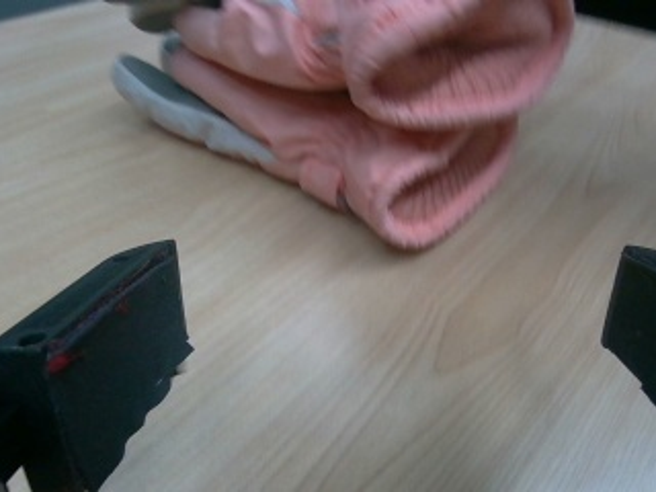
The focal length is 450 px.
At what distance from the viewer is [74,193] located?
0.224m

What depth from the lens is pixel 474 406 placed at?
0.138m

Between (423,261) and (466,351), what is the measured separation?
0.044m

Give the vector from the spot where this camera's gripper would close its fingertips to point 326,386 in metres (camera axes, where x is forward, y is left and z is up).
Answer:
(0.033, 0.016, -0.038)

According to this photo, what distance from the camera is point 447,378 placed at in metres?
0.145

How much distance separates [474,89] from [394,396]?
117 millimetres

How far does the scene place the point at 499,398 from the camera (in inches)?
5.49

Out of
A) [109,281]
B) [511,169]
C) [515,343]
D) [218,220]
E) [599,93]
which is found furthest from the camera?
[599,93]

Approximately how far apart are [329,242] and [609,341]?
121 mm

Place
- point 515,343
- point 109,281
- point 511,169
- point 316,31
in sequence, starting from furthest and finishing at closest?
point 511,169, point 316,31, point 515,343, point 109,281

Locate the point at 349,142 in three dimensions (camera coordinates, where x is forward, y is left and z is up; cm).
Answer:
(19.0, -0.9, 4.4)

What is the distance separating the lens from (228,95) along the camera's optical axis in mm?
222

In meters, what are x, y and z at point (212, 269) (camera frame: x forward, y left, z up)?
(0.184, 0.047, -0.010)

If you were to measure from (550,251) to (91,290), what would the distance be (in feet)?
0.570

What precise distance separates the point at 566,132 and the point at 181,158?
0.713ft

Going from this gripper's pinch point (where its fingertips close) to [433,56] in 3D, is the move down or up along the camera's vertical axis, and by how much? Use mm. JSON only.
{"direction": "up", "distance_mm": 78}

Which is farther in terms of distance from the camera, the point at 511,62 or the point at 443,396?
the point at 511,62

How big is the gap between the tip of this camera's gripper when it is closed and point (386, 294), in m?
0.060

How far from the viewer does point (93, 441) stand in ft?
0.213

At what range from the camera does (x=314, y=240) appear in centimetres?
19.4

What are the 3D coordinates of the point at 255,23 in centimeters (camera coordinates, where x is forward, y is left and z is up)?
(19.3, 3.1, 9.6)

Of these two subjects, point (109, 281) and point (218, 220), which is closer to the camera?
point (109, 281)

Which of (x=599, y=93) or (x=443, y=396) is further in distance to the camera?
(x=599, y=93)

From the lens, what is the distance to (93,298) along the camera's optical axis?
68 mm

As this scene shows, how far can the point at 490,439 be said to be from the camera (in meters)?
0.131

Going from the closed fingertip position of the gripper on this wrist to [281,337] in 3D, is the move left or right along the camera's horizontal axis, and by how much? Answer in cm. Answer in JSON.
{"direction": "left", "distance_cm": 3.2}

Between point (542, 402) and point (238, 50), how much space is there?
18.8cm
